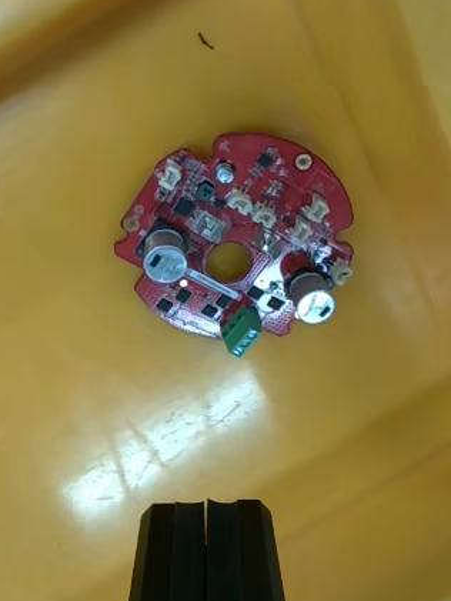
Q1. I want to know how far pixel (378, 16) is from the camera. (in cm) Tell me briefly.
A1. Seen from the camera, pixel (378, 16) lies at a depth of 15.5 centimetres.

Q2. From where the camera stands, is pixel (417, 251) or pixel (424, 421) closer? Tell me briefly.
A2. Checking pixel (417, 251) against pixel (424, 421), the one with less depth is pixel (417, 251).

Q3. What distance is pixel (226, 387) from the camera at, in cm? Tell me briefly.
A3. Measured from the camera, pixel (226, 387) is 26.3 centimetres away.

Q4. Could you estimate how far pixel (17, 182) is from the camera, in cm? Tell me briefly.
A4. In this image, the depth of pixel (17, 182) is roughly 20.3 centimetres.

Q5. Judging from the image, how far is pixel (73, 317) from pixel (206, 110), in cm? Tell me briefly.
A5. The actual distance between pixel (73, 317) and pixel (206, 110) is close to 9.9 centimetres.

Q6. Pixel (73, 317) — depth, in cm? Tell me briefly.
A6. From the lens, pixel (73, 317) is about 23.1 centimetres away.

Q7. Please determine how far apart pixel (226, 387) and pixel (424, 421) are. (in cm) Tell me briefly.
A7. As the crow flies, pixel (226, 387) to pixel (424, 421) is 11.0 centimetres.

